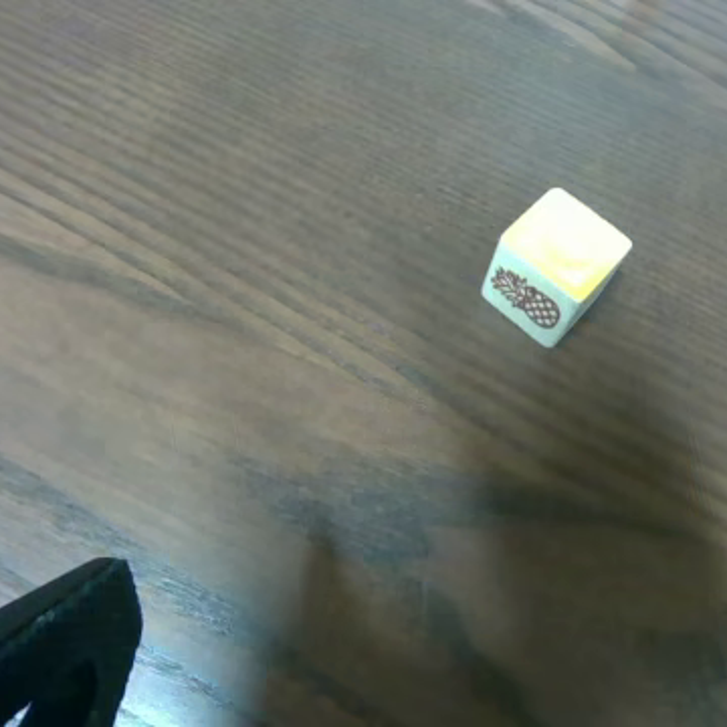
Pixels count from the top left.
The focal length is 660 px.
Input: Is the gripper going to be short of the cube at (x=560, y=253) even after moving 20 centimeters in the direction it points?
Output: No
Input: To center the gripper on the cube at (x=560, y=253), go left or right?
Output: Right
